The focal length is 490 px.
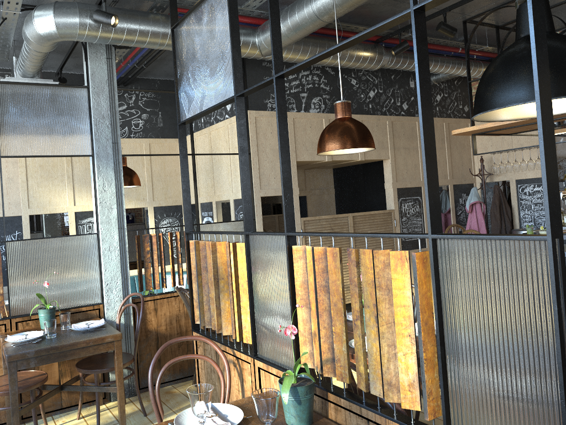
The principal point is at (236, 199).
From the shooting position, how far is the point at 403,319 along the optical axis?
154cm

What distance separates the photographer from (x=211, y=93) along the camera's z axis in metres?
2.60

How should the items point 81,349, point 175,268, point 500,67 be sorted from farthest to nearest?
point 175,268 > point 81,349 > point 500,67

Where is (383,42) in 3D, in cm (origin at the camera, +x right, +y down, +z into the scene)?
(154, -166, 515)

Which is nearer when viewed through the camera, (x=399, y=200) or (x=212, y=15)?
(x=212, y=15)

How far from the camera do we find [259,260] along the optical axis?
2.27m

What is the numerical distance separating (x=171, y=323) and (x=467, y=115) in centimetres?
490

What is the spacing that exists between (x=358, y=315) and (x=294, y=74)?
396cm

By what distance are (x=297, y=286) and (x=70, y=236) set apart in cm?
259

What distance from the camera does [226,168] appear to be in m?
5.40

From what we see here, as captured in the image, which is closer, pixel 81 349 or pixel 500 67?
pixel 500 67

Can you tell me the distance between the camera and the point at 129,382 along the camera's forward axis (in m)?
4.17

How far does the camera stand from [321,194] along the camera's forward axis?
665 cm

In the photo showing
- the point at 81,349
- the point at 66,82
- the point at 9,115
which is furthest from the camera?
the point at 66,82

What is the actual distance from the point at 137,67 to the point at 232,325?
3.72m

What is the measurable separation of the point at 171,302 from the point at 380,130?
3.21 meters

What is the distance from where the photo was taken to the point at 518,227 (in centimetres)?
616

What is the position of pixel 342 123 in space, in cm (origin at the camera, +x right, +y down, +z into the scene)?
(65, -47, 299)

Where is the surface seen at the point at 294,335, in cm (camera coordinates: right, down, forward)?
(24, 56, 203)

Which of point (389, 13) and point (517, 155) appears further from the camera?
point (517, 155)

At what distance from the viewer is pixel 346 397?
1765 mm

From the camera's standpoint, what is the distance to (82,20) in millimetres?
3547

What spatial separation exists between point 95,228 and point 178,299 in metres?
0.98
